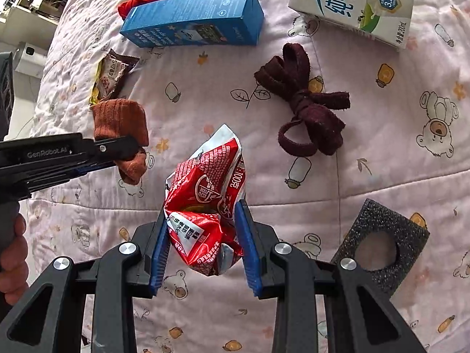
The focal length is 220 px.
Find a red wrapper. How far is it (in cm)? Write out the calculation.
Location: (206, 185)
Endpoints: (165, 197), (237, 201)
Size in pixels = √((237 − 165)² + (201 − 197)²) = 72 px
True size ≈ 3.8 cm
Depth = focal length × true size / size in pixels = 220 × 3.8 / 72 = 11.6 cm
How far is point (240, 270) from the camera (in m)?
0.18
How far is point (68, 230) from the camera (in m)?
0.33
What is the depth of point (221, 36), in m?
0.21
